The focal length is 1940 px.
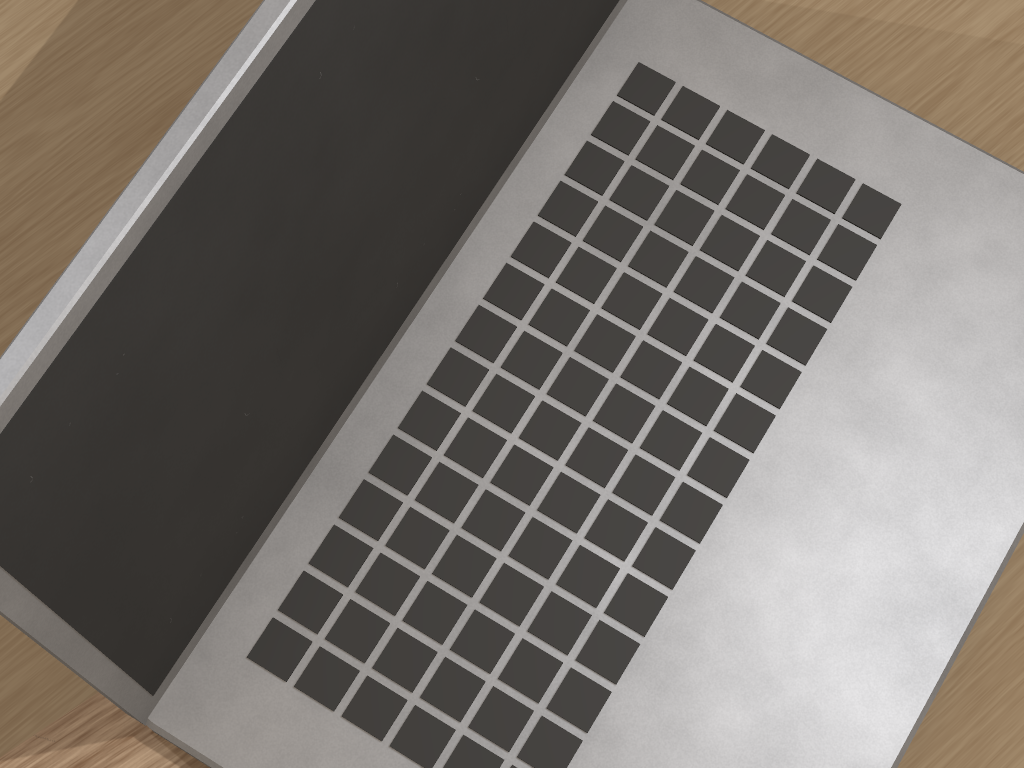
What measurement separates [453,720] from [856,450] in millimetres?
169

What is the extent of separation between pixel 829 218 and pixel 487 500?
0.164 meters

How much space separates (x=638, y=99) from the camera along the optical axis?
721 mm

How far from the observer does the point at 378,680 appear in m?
0.652

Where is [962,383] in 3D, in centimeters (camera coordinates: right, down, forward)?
(16.0, 0.0, 68.7)

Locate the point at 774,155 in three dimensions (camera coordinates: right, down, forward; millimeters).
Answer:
(97, -84, 714)

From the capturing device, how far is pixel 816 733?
64.7 centimetres

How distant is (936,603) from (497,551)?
0.495ft

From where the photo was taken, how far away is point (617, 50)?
2.389 feet

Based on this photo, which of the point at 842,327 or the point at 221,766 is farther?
the point at 842,327

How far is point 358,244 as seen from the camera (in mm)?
616

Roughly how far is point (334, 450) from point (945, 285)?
22.7cm

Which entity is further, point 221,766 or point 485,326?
point 485,326

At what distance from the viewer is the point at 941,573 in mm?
665

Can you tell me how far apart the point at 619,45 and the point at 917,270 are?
0.458 feet

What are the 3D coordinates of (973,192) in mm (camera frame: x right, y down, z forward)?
(169, -70, 710)

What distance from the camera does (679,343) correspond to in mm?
690

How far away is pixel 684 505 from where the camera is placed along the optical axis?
671 millimetres

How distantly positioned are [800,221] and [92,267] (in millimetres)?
308

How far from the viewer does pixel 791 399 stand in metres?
0.684
